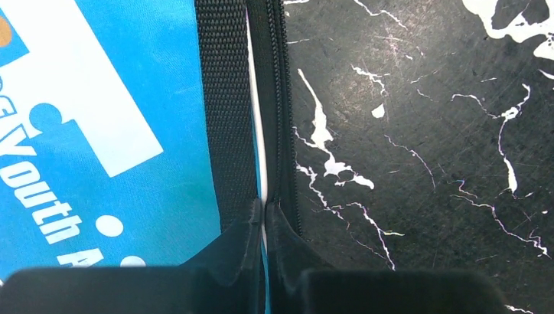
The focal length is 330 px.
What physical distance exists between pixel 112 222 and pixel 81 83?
62mm

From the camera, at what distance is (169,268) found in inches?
1.30

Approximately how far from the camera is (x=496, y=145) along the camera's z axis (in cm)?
15.2

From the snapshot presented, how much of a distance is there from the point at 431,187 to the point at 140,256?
0.467ft

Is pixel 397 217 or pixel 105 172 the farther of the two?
pixel 397 217

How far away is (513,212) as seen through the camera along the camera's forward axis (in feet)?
0.537

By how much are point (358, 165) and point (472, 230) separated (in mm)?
70

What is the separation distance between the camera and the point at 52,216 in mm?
144

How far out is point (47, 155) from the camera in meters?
0.136

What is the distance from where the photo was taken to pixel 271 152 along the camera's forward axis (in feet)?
0.478

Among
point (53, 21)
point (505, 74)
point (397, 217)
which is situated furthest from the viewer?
point (397, 217)

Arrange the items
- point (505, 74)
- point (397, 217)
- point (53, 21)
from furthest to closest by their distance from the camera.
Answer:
1. point (397, 217)
2. point (505, 74)
3. point (53, 21)

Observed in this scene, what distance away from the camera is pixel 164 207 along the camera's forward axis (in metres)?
0.148

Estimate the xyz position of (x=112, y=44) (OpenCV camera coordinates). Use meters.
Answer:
(-0.062, -0.043, 0.125)

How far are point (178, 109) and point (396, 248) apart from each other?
12.5 cm

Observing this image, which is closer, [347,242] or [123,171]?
[123,171]

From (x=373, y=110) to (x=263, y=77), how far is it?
50 millimetres

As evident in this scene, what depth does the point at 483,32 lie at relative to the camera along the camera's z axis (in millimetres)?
136

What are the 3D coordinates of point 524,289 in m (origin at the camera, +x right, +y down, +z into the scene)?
(0.135, 0.072, 0.180)

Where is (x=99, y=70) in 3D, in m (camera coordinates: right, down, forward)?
(-0.069, -0.034, 0.127)

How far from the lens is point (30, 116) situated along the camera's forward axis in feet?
0.428

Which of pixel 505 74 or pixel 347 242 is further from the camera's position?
pixel 347 242

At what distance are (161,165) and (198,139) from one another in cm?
2.0
